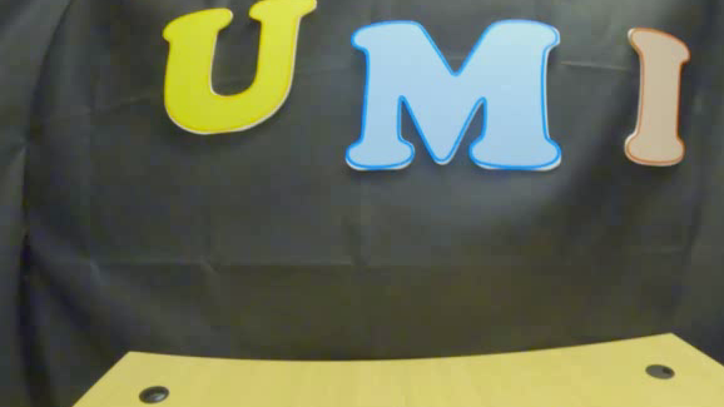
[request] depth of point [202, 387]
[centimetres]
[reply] Its depth is about 58.4 cm.
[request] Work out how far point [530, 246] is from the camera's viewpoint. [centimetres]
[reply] Maybe 67.0 cm.
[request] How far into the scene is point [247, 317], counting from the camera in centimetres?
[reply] The depth is 73.1 cm.
